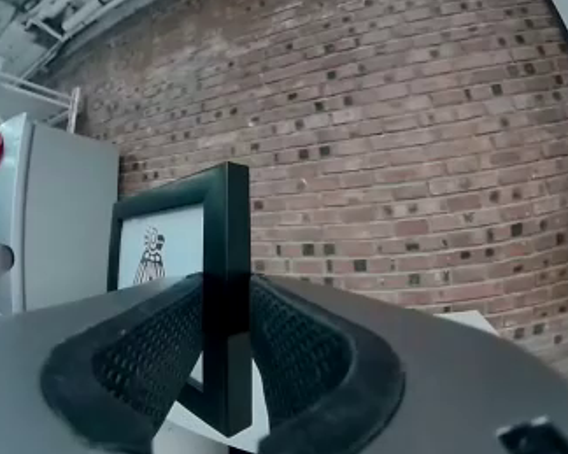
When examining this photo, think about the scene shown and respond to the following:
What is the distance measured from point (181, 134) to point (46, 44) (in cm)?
169.4

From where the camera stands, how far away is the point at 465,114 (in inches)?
30.93

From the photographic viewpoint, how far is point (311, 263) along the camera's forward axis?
0.994m

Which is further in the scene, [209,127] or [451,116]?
[209,127]

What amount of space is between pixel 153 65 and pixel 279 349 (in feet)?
5.140

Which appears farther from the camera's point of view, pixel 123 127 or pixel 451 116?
pixel 123 127

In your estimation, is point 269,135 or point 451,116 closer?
point 451,116

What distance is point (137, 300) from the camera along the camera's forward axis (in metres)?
0.086

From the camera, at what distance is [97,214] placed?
1.076 meters

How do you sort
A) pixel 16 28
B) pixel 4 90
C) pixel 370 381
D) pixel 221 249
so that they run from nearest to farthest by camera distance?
pixel 370 381
pixel 221 249
pixel 4 90
pixel 16 28

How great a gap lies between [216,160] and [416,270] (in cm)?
86.2

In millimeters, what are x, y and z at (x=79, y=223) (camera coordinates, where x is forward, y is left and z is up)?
(984, 893, -33)

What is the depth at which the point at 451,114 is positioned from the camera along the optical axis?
801 millimetres

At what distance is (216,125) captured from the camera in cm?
106.4

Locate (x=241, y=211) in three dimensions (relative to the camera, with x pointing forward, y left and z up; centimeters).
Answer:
(11.6, 1.8, 0.6)

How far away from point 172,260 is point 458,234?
0.941m

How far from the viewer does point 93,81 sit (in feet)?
4.372

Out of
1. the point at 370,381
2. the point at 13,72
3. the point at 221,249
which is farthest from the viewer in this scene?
the point at 13,72

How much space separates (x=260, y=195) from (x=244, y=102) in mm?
402

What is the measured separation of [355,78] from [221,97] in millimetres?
573

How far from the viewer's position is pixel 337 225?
3.134 ft

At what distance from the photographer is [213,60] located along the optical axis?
40.99 inches

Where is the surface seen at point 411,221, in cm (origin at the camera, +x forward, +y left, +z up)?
(88.1, -42.0, 0.4)
